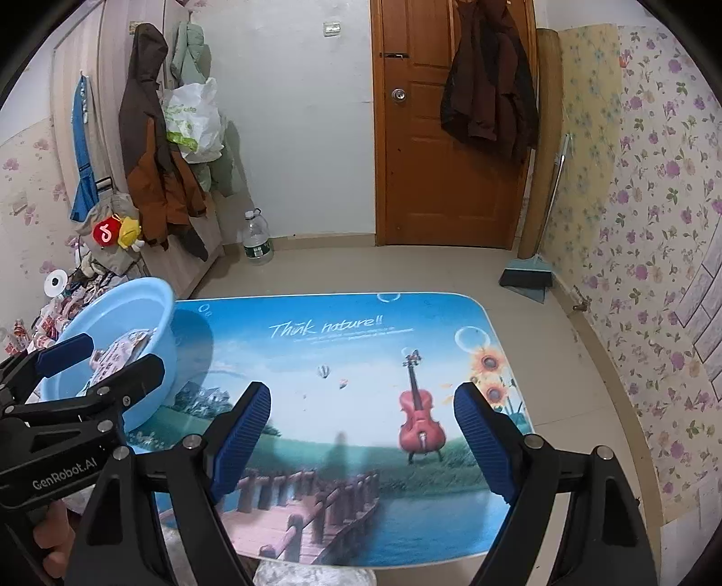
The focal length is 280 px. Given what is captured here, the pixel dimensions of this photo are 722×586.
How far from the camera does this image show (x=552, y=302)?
116.1 centimetres

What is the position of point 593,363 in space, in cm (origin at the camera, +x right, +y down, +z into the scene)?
(99.5, 24.0, 85.1)

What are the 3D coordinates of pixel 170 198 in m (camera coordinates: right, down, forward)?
(-0.717, -0.412, 0.785)

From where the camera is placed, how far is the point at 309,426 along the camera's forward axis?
0.244 metres

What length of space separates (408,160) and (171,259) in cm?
125.2

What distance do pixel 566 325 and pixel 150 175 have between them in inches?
72.06

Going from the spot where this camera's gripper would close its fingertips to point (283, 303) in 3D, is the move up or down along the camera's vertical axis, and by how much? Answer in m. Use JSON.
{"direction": "up", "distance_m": 0.044}

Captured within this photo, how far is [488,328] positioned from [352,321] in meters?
0.182

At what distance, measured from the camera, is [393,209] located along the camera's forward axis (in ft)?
4.736

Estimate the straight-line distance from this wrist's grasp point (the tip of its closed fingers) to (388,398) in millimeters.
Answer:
151

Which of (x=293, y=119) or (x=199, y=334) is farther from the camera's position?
(x=293, y=119)

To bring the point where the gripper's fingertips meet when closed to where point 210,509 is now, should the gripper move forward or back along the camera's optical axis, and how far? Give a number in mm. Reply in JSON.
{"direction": "back", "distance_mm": 86}

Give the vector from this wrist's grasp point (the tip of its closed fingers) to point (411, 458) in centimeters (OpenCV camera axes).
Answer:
(4.3, 9.7, 8.6)

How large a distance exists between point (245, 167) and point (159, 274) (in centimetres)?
73.3

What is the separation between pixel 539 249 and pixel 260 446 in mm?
1586

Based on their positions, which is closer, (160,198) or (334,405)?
(334,405)

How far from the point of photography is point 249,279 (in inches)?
55.12

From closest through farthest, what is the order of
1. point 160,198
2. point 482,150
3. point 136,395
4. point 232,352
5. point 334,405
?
point 136,395 < point 334,405 < point 232,352 < point 160,198 < point 482,150

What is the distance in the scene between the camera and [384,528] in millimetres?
166

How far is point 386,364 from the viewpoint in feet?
0.988

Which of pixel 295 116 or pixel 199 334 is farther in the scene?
pixel 295 116

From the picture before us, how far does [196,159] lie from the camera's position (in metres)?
0.813

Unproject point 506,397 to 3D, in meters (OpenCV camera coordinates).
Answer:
(0.155, 0.096, 0.256)

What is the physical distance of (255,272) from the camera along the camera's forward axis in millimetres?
1444

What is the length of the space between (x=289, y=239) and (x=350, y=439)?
149.0 cm

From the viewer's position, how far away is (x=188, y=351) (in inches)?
12.60

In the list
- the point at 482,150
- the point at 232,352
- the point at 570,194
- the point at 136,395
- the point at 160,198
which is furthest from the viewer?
the point at 482,150
